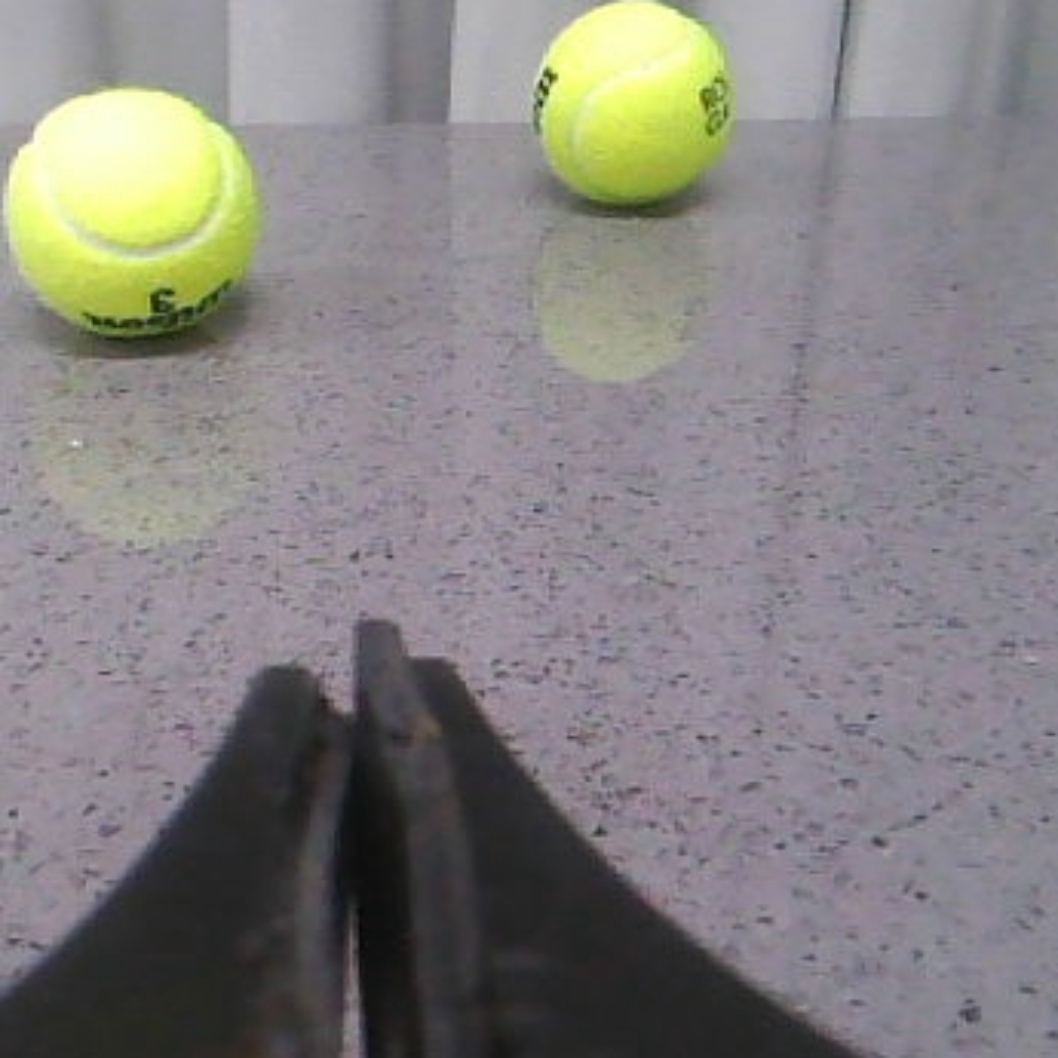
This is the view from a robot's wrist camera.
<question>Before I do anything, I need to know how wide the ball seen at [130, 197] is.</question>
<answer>about 6.7 cm</answer>
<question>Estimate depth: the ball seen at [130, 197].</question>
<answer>about 38.3 cm</answer>
